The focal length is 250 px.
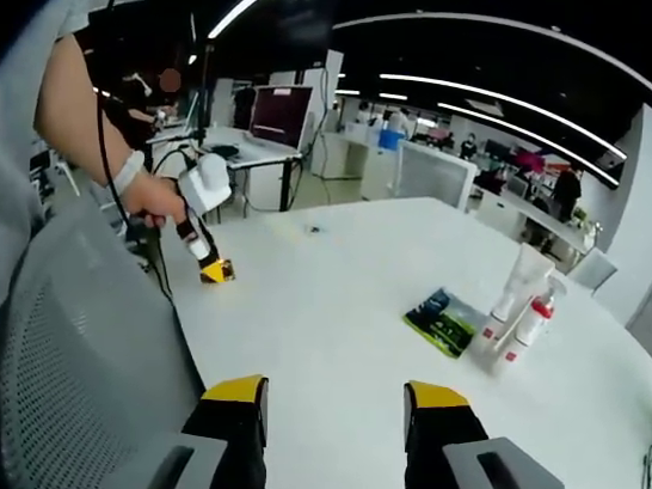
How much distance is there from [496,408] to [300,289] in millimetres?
362

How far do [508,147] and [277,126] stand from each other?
504.0cm

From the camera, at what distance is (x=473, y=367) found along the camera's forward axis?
30.1 cm

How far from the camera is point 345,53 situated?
13.189ft

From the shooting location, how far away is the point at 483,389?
0.869 ft

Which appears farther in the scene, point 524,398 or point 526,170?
point 526,170

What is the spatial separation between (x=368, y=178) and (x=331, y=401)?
121.90 inches

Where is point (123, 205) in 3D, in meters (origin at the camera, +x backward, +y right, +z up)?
(-0.258, -0.274, 0.060)

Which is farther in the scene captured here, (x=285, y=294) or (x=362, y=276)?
(x=362, y=276)

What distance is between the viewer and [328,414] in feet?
0.754

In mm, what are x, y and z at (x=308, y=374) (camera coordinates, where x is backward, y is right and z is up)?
(-273, -22, -155)

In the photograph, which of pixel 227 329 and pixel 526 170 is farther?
pixel 526 170

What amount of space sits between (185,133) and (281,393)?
4.787 ft

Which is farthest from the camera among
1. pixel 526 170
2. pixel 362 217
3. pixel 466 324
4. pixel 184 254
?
pixel 526 170

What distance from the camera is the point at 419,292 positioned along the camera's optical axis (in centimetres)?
45.4

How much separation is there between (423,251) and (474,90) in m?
5.137

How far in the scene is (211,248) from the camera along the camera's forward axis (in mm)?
371

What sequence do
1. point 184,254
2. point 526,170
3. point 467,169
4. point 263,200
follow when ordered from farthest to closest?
point 526,170 > point 263,200 > point 467,169 > point 184,254

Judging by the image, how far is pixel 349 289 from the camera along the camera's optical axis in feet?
1.413

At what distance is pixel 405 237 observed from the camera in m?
0.666

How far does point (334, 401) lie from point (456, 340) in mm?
227

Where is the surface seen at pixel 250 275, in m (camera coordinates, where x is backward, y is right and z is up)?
(-0.424, -0.132, -0.053)

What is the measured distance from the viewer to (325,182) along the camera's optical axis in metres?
3.731
